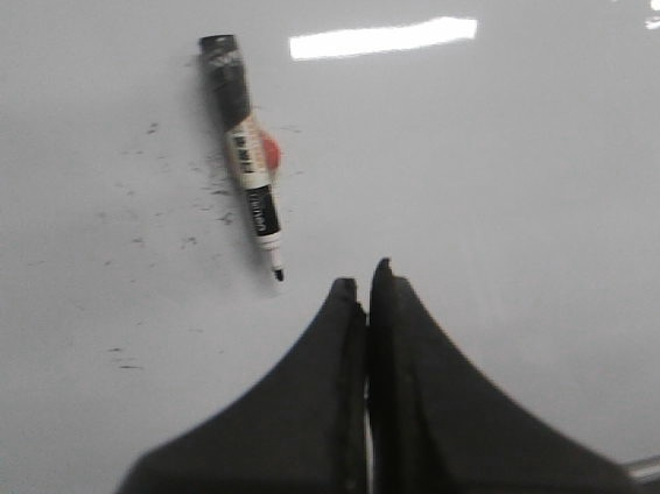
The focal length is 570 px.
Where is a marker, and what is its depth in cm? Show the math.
Location: (222, 54)
Endpoints: (216, 35), (277, 277)
Span in the image = √((277 − 216)² + (277 − 35)²) = 250 px
Actual span ≈ 13.6 cm
Distance = focal length × actual span / span in the image = 570 × 13.6 / 250 = 31.0 cm
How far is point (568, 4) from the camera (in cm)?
35.0
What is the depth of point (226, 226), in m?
0.338
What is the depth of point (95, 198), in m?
0.320
